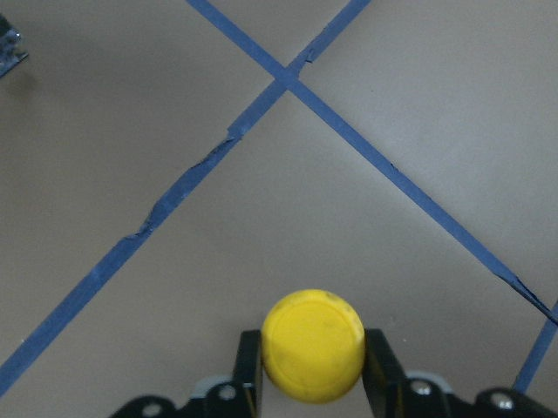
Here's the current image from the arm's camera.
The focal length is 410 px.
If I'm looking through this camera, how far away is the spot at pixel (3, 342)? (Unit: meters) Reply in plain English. The camera sees the spot at pixel (3, 342) at a depth of 0.194 meters.
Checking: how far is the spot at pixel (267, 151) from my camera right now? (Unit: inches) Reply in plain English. The camera sees the spot at pixel (267, 151) at a depth of 9.5 inches.
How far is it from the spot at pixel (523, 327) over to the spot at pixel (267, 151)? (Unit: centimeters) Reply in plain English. The segment joining the spot at pixel (523, 327) and the spot at pixel (267, 151) has a length of 20.2 centimeters.
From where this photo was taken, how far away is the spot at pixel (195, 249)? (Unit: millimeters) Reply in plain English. The spot at pixel (195, 249) sits 222 millimeters from the camera.
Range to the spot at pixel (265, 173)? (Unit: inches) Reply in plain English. From where the picture was taken, the spot at pixel (265, 173) is about 9.4 inches away.
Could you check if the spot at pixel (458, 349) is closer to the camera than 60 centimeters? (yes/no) yes
